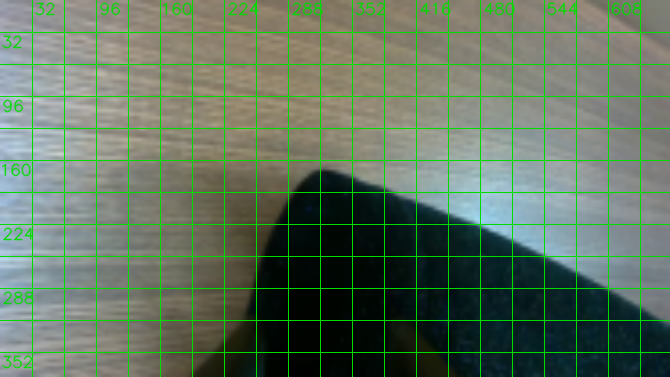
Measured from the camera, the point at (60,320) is 15.4 centimeters away.
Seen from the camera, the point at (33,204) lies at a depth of 15.2 centimeters.
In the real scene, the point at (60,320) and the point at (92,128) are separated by 7.7 centimeters, point to point.
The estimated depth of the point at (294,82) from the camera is 20.7 centimeters.
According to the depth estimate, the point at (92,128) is 16.3 centimeters from the camera.
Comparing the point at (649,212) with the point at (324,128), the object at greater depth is the point at (649,212).
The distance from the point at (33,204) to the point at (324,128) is 13.2 centimeters.
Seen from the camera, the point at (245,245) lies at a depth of 19.1 centimeters.
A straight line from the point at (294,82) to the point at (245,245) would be 8.6 centimeters long.
